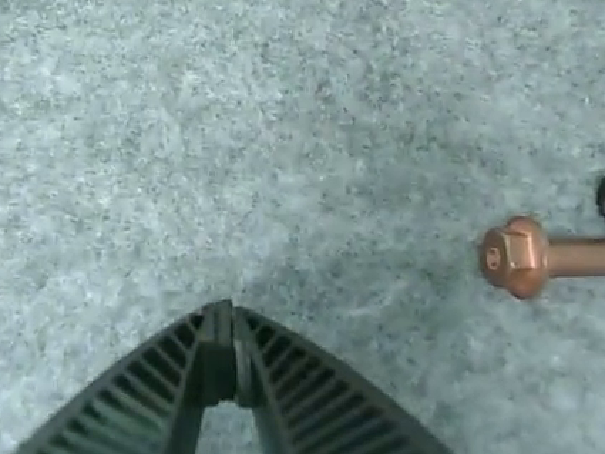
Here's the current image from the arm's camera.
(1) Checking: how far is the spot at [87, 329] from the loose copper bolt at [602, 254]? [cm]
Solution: Estimated: 13 centimetres.
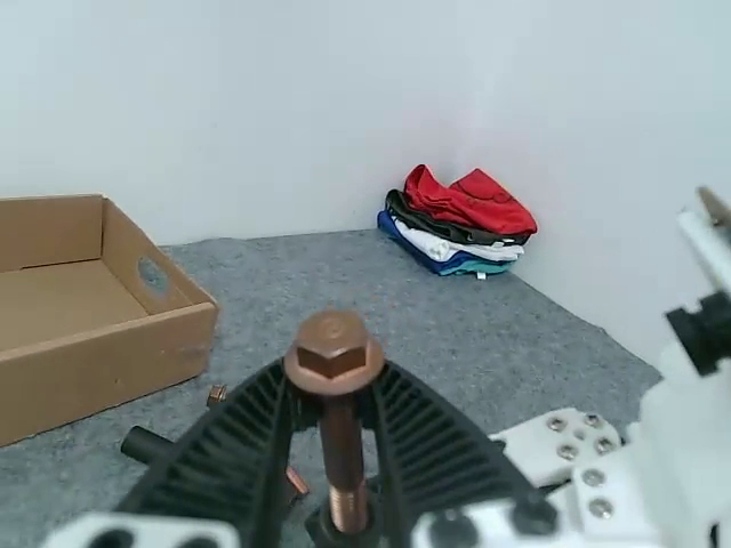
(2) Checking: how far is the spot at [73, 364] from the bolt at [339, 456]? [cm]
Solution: Estimated: 24 centimetres.
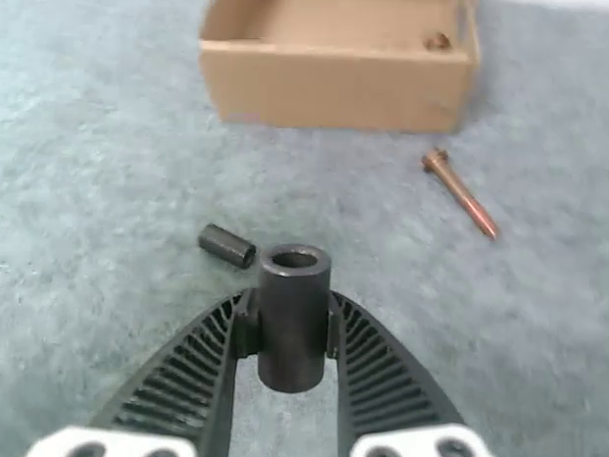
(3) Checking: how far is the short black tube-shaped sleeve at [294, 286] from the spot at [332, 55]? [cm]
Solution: Estimated: 22 centimetres.
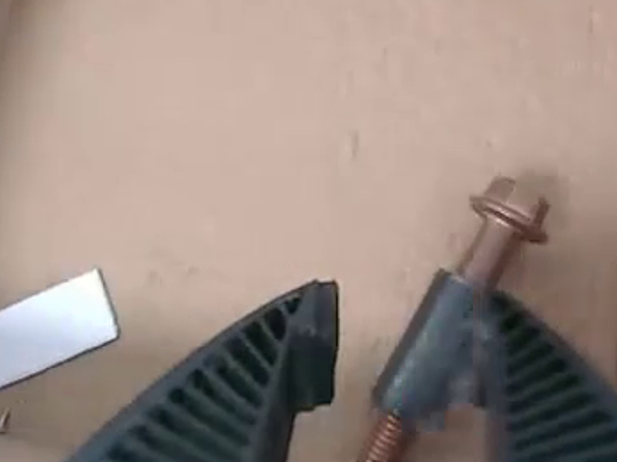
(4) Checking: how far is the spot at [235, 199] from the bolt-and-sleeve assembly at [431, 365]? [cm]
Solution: Estimated: 7 centimetres.
